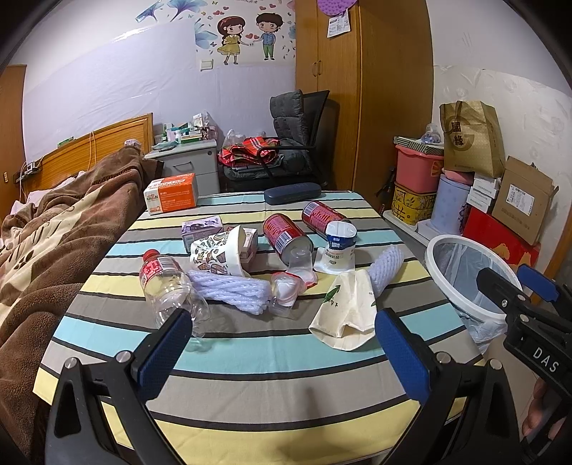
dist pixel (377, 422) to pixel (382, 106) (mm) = 1103
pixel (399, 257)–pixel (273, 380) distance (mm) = 240
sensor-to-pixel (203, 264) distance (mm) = 266
